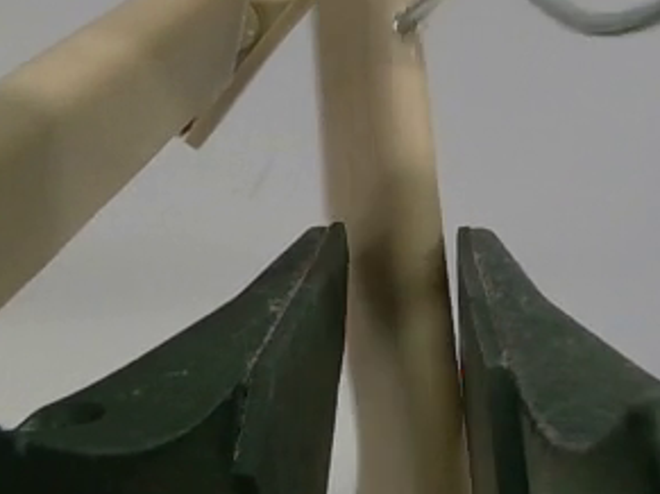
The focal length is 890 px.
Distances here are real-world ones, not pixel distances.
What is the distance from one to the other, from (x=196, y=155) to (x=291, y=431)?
0.935ft

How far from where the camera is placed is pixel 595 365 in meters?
0.09

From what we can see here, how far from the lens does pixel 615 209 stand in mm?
507

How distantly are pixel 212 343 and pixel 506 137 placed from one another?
1.152 feet

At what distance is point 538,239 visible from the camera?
0.50m

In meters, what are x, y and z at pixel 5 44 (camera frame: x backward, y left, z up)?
(-0.319, 0.113, 0.072)

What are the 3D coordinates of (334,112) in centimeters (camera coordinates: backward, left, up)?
(-15.0, -0.1, 2.3)

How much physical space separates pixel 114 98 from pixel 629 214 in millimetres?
427

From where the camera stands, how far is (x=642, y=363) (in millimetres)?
85

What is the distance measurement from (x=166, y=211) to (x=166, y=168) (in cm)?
2.4

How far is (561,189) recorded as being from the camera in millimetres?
477

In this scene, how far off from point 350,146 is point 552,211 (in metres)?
0.36

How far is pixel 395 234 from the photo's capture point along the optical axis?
0.457 feet

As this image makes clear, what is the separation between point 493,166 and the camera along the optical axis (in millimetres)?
444

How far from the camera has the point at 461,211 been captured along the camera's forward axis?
1.507 feet

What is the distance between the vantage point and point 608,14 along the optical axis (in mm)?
382

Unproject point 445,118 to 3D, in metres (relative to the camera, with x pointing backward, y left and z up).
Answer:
(-0.410, -0.054, 0.060)
